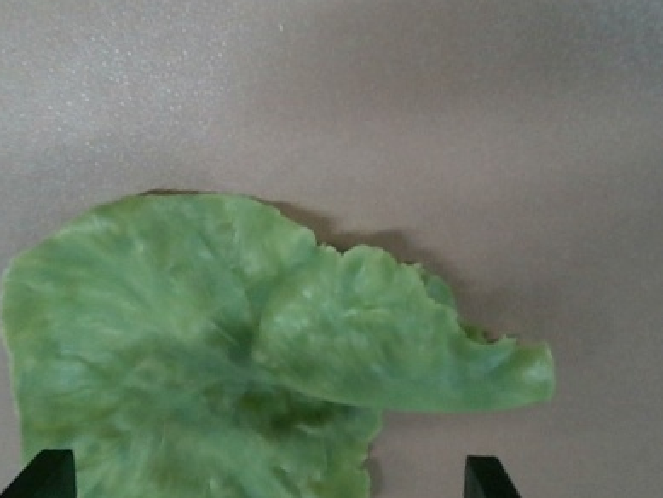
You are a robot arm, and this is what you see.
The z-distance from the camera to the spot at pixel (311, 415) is 0.179 meters.
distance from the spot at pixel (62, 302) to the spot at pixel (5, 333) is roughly 0.019 meters
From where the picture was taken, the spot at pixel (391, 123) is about 0.169 meters away.
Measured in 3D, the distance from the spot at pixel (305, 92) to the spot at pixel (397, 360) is 0.072 meters.
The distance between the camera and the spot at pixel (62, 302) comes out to 0.172 meters.
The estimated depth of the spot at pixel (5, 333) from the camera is 0.175 meters.
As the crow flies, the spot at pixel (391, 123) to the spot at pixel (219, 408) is 0.088 meters.
